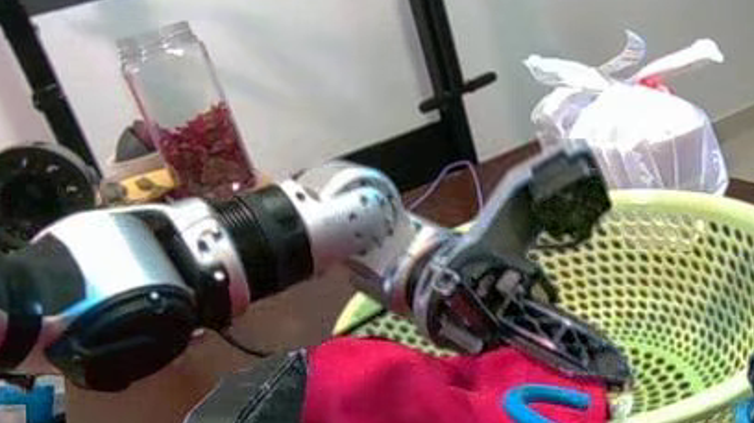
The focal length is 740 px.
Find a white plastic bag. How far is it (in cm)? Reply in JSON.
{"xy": [651, 139], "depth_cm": 67.7}
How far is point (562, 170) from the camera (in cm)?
40.7
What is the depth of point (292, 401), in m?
0.101
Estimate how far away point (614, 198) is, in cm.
59.1
